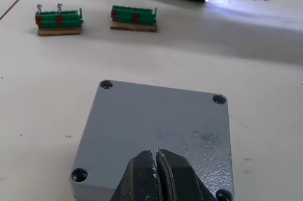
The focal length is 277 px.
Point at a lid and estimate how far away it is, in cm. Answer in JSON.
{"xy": [159, 128], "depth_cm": 14.2}
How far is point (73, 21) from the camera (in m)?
0.279
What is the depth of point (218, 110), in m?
0.149
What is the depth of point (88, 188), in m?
0.124
